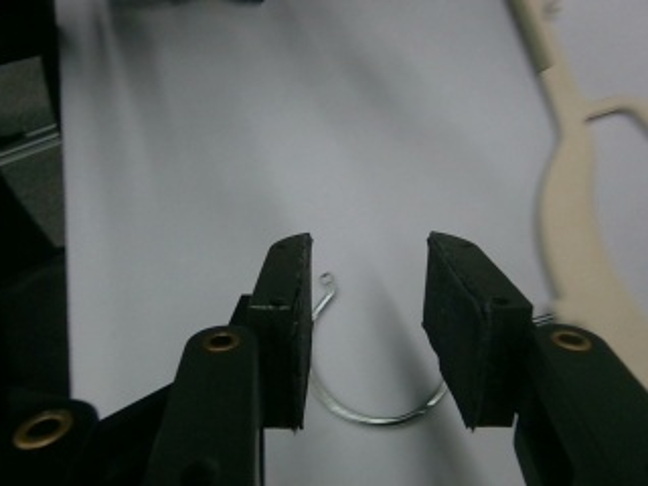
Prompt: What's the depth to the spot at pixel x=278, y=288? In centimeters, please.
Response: 7.8 centimeters

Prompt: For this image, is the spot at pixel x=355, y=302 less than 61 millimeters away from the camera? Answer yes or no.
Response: no

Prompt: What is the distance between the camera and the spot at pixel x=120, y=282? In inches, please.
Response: 6.4 inches

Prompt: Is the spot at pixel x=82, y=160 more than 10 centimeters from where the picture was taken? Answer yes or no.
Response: yes

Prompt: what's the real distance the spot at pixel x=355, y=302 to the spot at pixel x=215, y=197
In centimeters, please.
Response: 7.4 centimeters

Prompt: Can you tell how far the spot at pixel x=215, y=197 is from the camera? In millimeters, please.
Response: 178 millimeters

